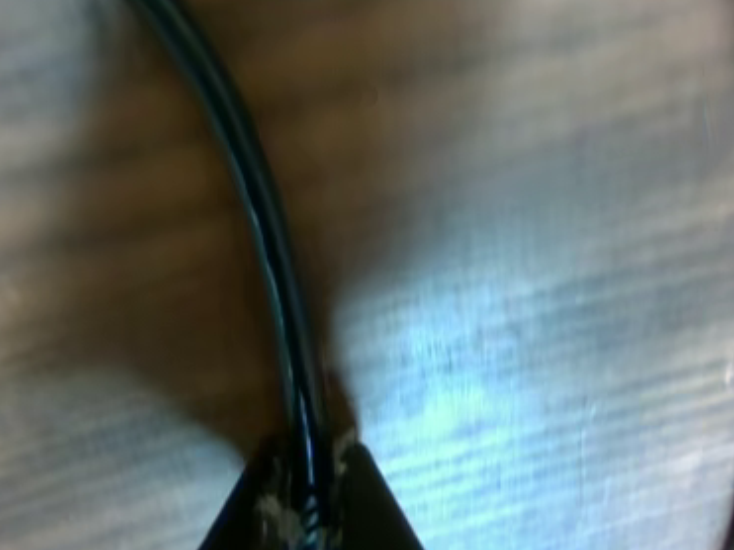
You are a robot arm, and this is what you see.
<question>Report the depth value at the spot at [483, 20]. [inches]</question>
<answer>2.8 inches</answer>
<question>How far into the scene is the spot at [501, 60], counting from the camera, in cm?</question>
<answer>7.4 centimeters</answer>
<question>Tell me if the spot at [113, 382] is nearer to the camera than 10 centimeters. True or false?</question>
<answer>true</answer>
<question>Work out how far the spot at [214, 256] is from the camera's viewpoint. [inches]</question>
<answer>3.2 inches</answer>
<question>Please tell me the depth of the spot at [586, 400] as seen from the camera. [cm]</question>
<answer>9.8 centimeters</answer>
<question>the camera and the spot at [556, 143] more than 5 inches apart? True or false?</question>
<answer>false</answer>
